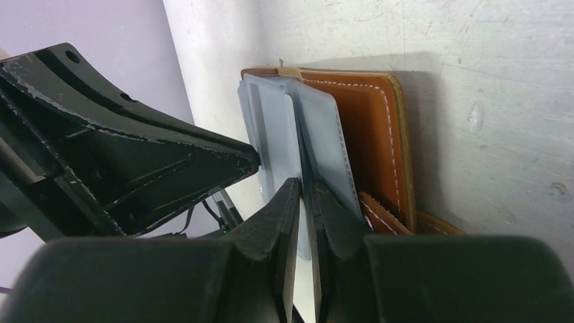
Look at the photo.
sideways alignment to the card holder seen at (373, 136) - Right: 2.3 centimeters
